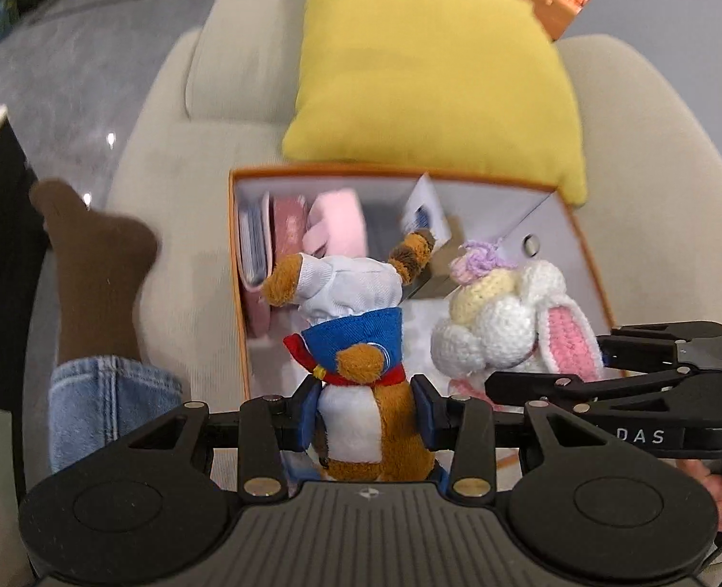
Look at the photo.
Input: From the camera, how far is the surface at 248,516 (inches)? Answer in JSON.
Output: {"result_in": 2.0}
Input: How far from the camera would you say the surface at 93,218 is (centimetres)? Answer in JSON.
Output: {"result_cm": 26.6}
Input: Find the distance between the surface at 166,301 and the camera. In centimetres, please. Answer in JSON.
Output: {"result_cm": 29.6}
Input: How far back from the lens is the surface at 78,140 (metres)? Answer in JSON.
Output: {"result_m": 0.758}
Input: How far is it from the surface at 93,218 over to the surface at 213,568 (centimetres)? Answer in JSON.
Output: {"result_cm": 34.4}
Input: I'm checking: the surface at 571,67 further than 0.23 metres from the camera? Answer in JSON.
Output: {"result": true}
